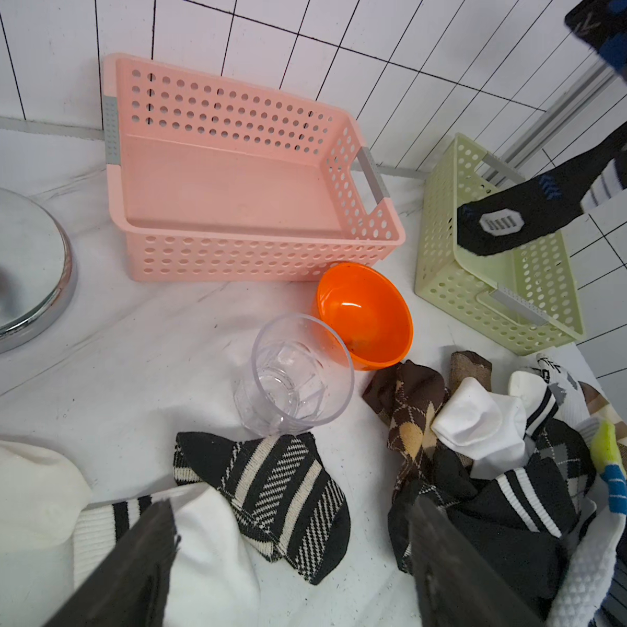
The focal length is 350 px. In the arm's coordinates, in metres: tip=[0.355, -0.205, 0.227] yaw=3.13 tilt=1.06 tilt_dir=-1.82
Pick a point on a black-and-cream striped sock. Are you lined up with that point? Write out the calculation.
Black-and-cream striped sock: pixel (265, 483)
Spot straight below the gripper: (171, 531)
Gap right in the image ≈ 0.063 m
Gap up in the image ≈ 0.029 m
Image right, in the arm's axes = (cos(yaw), sin(yaw)) = (cos(3.13), sin(3.13)) = (-1.000, 0.012)
Image up, in the arm's axes = (-sin(yaw), cos(yaw)) = (-0.012, -1.000)
Move = gap right · image right + gap up · image up = 0.063 · (-1.000, 0.012) + 0.029 · (-0.012, -1.000) = (-0.063, -0.028) m
Target = tip + move = (0.355, -0.205) + (-0.063, -0.028) = (0.292, -0.233) m
Distance to move = √((-0.063)² + (-0.028)²) = 0.069 m
Lined up (within 0.02 m)? 0.069 ≥ 0.02, so no
